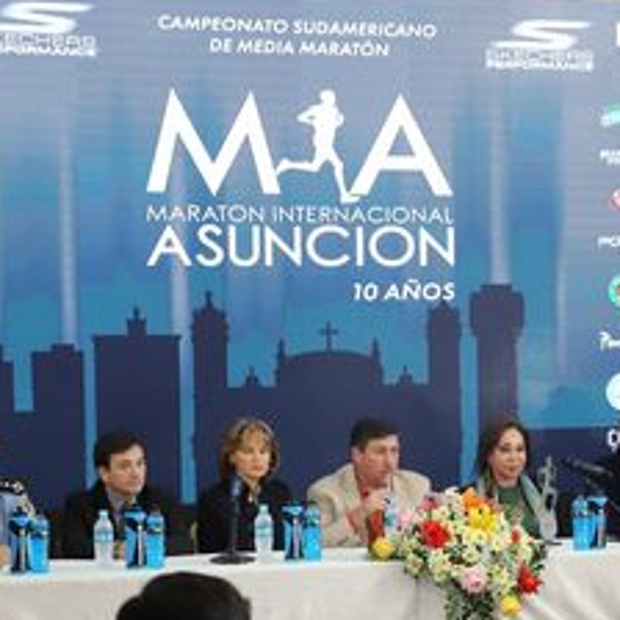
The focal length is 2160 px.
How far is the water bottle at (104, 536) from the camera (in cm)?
620.3
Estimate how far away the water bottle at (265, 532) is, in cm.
634.0
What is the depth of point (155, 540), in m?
6.137
